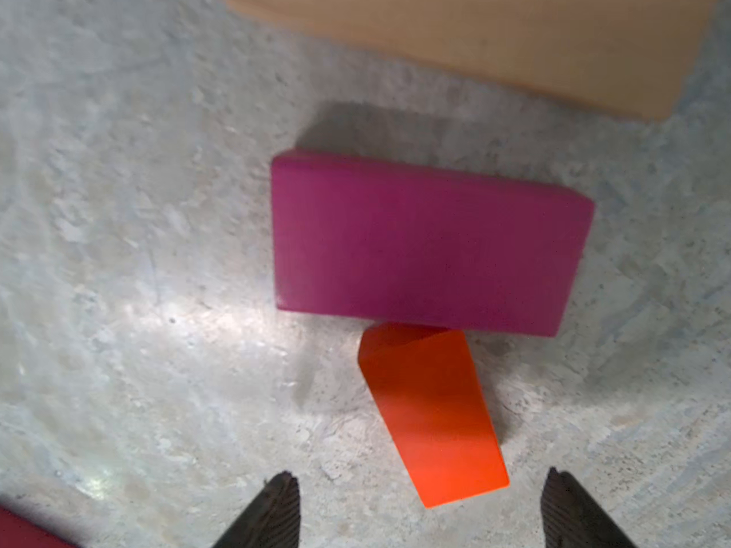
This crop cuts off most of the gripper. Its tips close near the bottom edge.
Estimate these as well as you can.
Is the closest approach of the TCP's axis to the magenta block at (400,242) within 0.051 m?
No.
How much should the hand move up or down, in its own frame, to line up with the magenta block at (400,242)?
Up 6.4 cm.
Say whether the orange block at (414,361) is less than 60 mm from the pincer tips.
Yes.
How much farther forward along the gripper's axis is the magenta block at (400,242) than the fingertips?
1.0 cm.
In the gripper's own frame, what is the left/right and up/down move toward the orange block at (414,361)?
Left 0.1 cm, up 3.8 cm.
